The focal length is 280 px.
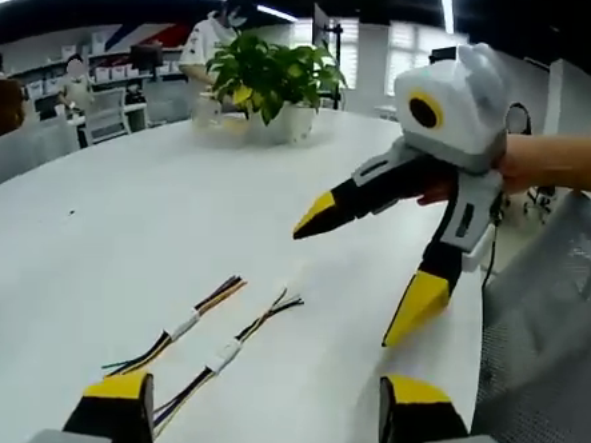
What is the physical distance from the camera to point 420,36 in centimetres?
397.4

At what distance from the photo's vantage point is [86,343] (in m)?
0.175

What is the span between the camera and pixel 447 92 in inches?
5.43

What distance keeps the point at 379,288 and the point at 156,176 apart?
0.472 m

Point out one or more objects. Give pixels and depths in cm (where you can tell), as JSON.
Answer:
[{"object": "potted plant", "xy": [272, 83], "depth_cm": 67.8}, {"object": "white counter", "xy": [88, 250], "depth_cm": 29.1}, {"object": "grey mesh chair", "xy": [588, 343]}]

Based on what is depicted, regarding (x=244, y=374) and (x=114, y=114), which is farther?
(x=114, y=114)

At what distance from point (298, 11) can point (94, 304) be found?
5979mm

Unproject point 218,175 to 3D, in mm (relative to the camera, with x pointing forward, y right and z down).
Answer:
(539, -151, -93)

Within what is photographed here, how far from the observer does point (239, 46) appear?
692mm

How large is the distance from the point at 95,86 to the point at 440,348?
5.345m

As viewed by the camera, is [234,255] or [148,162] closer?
[234,255]

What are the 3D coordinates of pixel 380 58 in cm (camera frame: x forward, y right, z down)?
(436.9, 159.8, -299.9)

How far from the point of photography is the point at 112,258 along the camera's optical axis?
0.925ft

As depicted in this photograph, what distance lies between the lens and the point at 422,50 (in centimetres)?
404.5

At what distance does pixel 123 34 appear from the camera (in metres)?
3.466

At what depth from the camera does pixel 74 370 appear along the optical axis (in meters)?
0.149

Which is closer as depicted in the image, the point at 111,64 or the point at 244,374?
the point at 244,374

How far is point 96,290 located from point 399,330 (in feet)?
0.920
